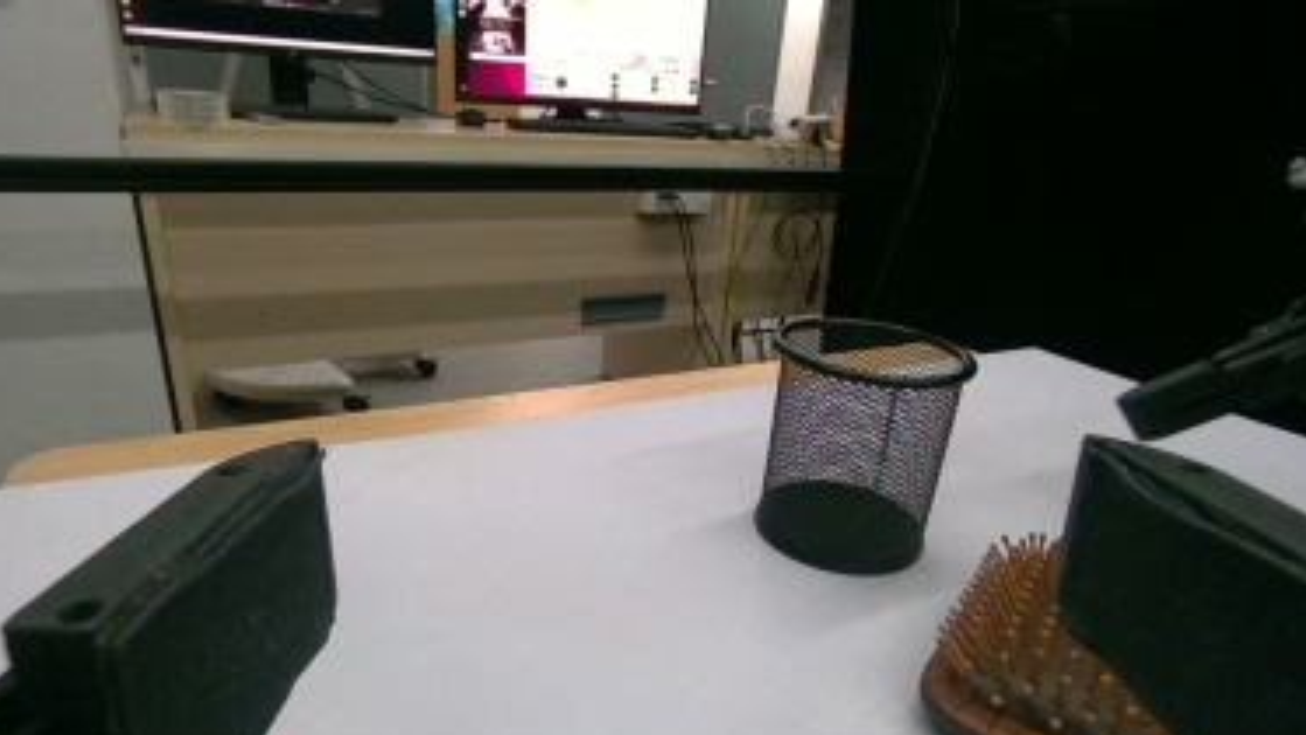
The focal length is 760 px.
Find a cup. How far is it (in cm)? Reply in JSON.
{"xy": [873, 376], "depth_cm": 31.0}
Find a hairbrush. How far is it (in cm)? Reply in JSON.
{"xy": [1024, 694], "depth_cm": 24.2}
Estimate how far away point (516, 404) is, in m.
0.56
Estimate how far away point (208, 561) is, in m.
0.07
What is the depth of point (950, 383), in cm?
31.7
